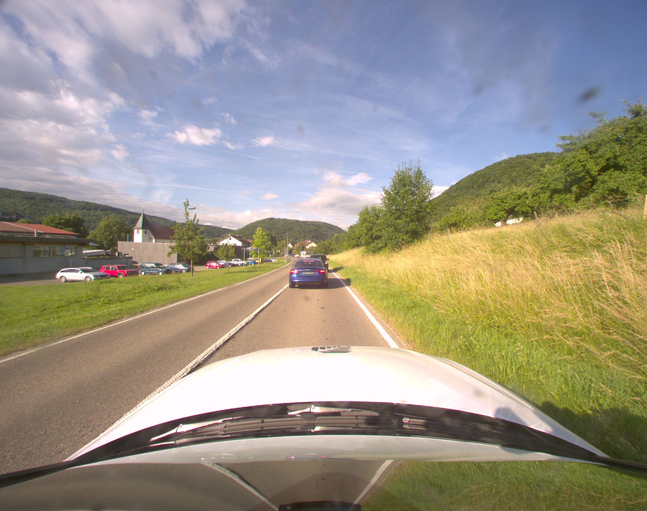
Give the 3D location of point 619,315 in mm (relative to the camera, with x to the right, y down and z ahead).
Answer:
(3767, 782, 3132)

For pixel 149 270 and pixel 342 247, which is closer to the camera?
pixel 149 270

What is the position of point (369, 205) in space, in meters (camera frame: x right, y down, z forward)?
(4.86, -5.63, 28.66)

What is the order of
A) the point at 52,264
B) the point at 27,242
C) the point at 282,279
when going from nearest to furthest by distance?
the point at 282,279 → the point at 27,242 → the point at 52,264

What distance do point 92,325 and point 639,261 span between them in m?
11.2

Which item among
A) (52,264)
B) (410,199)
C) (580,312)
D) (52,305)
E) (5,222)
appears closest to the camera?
(580,312)

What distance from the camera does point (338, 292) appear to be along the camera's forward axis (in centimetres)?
991

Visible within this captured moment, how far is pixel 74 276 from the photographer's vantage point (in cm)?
2548

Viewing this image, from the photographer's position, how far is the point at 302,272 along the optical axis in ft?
34.5

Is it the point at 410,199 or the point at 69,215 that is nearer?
the point at 410,199

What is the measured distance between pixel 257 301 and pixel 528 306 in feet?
22.8

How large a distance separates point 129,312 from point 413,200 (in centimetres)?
2020

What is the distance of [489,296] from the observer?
15.5ft

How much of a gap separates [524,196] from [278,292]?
29.1m

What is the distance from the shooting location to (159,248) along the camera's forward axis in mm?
54824

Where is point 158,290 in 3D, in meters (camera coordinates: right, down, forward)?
(-8.98, 1.91, 12.82)

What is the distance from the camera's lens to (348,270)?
1966cm

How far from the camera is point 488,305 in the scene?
192 inches

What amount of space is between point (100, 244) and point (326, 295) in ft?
273

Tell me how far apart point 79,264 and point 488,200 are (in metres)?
59.6

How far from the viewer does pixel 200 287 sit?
39.2 ft

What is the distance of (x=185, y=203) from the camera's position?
22.2 meters

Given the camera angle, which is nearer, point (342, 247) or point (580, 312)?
point (580, 312)
